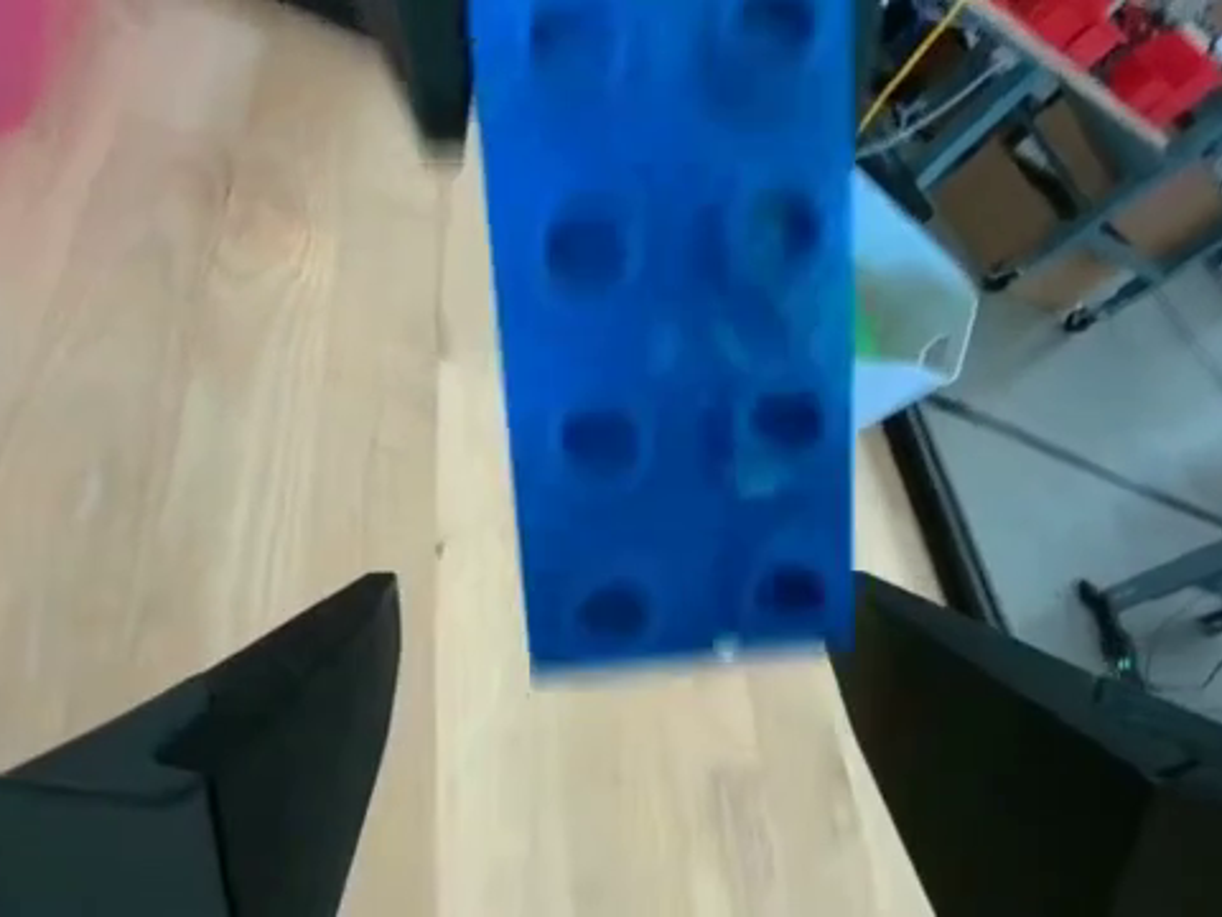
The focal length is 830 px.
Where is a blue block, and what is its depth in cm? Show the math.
Pixel: (663, 105)
Opposite edges: (500, 333), (849, 333)
Apparent size = 849 − 500 = 349 px
Actual size ≈ 3.0 cm
Depth = focal length × actual size ÷ apparent size = 830 × 3.0 ÷ 349 = 7.1 cm
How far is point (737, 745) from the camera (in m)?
0.317
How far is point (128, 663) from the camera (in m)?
0.225
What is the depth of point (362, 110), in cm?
41.3
